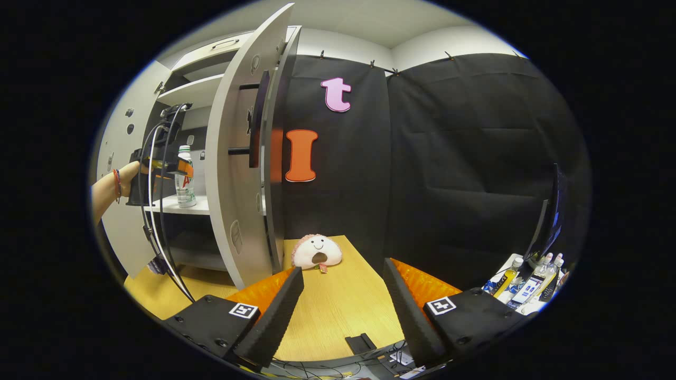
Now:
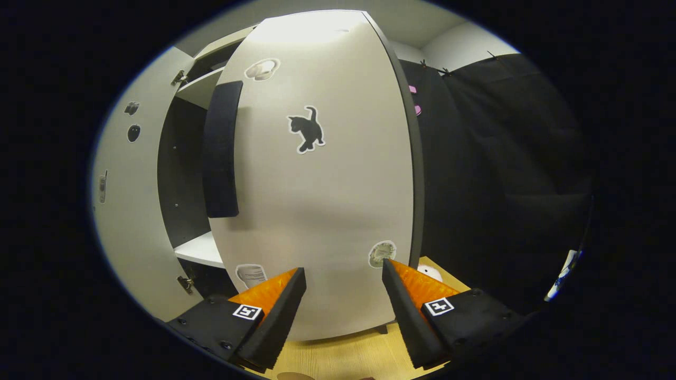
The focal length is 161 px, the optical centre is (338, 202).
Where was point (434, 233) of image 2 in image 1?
[351, 213]
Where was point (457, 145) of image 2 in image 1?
[384, 135]
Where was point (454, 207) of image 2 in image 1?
[373, 191]
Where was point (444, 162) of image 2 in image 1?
[364, 149]
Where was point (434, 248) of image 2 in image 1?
[353, 227]
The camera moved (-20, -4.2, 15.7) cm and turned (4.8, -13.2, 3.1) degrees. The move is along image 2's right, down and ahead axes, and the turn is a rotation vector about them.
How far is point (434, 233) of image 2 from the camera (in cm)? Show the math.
Same point in image 1: (351, 213)
Lens distortion: too large to triangulate
Estimated depth ≈ 65.8 cm
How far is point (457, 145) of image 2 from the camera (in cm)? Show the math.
Same point in image 1: (384, 135)
Lens distortion: too large to triangulate
Estimated depth ≈ 56.8 cm
